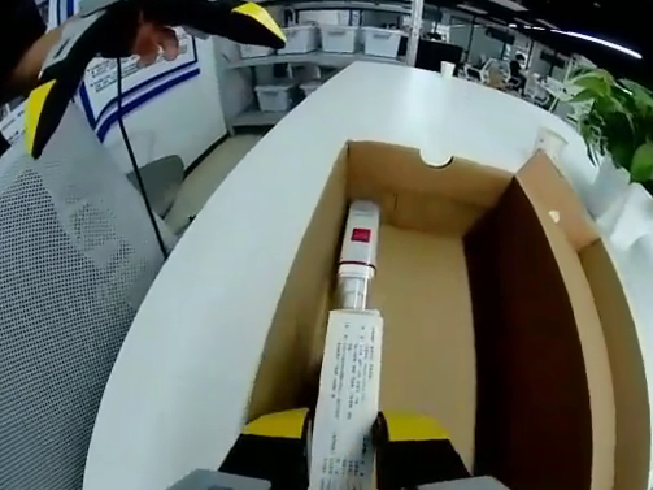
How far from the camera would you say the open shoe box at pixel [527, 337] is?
5.3 in.
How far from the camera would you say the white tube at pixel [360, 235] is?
8.7 in.
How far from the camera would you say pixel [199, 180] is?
70.0 in.
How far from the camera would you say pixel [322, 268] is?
7.7 in.
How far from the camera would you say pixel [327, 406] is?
3.9 in.
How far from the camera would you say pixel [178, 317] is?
8.0 in.
